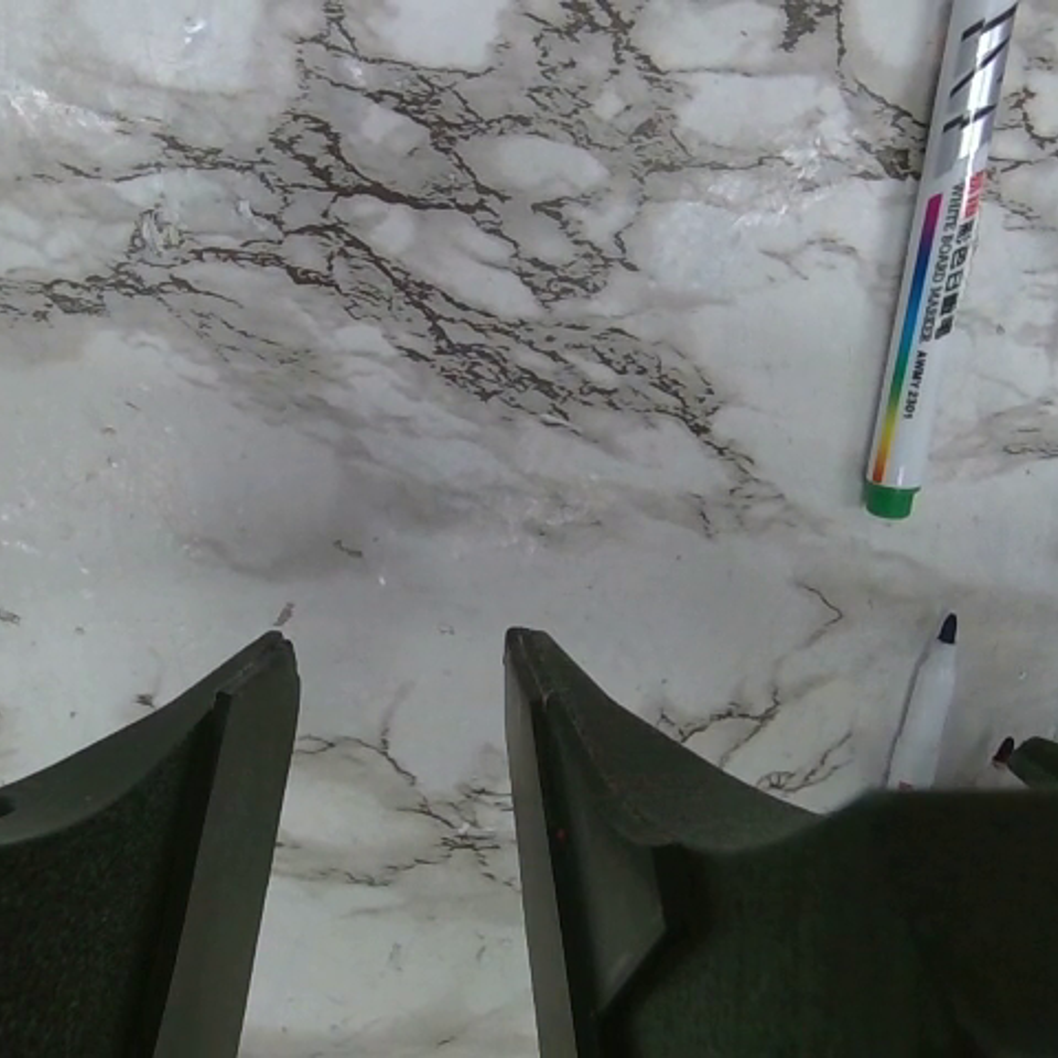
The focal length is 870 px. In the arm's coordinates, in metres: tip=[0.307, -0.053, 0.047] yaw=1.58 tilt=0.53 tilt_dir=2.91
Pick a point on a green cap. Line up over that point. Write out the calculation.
Green cap: pixel (884, 501)
Going straight down, the gripper lands at: (381, 572)
Error right in the image ≈ 0.106 m
Error up in the image ≈ 0.013 m
Image right, in the arm's axes = (cos(yaw), sin(yaw)) = (cos(1.58), sin(1.58)) = (-0.009, 1.000)
Image up, in the arm's axes = (-sin(yaw), cos(yaw)) = (-1.000, -0.009)
Move = error right * image right + error up * image up = 0.106 * (-0.009, 1.000) + 0.013 * (-1.000, -0.009) = (-0.014, 0.106) m
Target = tip + move = (0.307, -0.053) + (-0.014, 0.106) = (0.293, 0.053) m
Distance to move = sqrt((-0.014)^2 + 0.106^2) = 0.107 m
Already lined up (within 0.02 m)? 0.107 >= 0.02, so no
